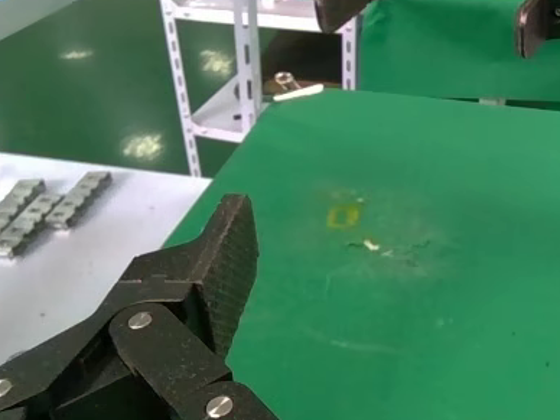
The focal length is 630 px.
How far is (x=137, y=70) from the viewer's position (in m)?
2.875

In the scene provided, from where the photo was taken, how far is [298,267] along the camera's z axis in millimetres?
598

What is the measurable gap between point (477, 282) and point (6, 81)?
2686 millimetres

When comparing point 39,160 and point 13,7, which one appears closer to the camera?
point 13,7

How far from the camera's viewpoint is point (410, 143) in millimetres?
757

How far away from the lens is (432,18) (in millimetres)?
1943

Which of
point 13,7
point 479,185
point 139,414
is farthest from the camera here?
point 479,185

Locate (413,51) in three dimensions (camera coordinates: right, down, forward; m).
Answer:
(0.441, -0.528, 2.024)

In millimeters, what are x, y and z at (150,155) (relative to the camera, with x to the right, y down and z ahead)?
(-441, -198, 2343)

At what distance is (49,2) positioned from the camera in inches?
20.92

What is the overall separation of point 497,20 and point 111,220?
60.81 inches

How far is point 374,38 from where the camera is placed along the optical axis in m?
2.003

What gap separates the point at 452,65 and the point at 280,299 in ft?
5.566

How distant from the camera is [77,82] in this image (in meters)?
2.813

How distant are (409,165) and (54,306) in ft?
1.359

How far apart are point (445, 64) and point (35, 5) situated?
5.698ft

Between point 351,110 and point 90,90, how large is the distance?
2.126 meters

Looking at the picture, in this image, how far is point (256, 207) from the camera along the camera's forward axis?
67.5cm

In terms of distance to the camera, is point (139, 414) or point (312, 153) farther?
point (312, 153)

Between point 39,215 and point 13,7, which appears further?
point 39,215

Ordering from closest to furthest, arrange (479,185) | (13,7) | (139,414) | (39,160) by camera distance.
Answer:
(139,414) → (13,7) → (479,185) → (39,160)

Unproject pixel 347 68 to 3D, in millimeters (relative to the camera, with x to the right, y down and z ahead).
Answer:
(236, -496, 2180)

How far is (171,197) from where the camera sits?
0.889 metres
